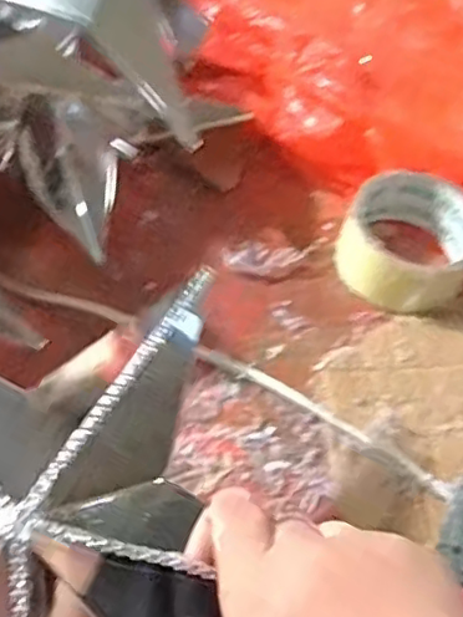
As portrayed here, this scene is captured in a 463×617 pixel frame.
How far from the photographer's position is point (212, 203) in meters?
0.520

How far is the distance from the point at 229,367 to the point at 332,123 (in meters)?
0.186

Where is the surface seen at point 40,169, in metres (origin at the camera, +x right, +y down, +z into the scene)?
(-0.123, -0.088, 0.480)

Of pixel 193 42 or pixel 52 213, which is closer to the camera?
pixel 52 213

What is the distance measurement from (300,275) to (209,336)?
80 mm

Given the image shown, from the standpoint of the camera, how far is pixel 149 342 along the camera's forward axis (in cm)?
30.4

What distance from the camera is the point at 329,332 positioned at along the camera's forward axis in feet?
1.482

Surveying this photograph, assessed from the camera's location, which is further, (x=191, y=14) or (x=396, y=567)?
(x=191, y=14)

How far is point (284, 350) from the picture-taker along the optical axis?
44.1 cm

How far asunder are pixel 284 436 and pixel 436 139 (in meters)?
0.229

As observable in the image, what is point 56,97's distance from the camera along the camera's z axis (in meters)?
0.484

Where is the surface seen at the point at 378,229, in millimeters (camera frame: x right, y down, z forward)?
(102, -53, 507)

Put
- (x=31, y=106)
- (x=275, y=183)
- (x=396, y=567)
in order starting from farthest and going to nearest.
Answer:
(x=275, y=183) > (x=31, y=106) > (x=396, y=567)

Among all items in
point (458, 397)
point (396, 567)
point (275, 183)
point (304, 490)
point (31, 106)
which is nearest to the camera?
point (396, 567)

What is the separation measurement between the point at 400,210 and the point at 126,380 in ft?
0.922

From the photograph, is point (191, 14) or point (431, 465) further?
point (191, 14)

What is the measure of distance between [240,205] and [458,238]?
15.0 centimetres

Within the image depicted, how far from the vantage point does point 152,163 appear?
527 millimetres

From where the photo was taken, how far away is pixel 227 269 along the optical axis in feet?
1.520

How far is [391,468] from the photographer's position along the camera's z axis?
0.392 m

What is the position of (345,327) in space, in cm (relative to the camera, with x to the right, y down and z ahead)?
(7.2, 1.3, 45.6)

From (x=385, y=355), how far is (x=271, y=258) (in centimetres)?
9.7

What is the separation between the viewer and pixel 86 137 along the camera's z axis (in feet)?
1.632
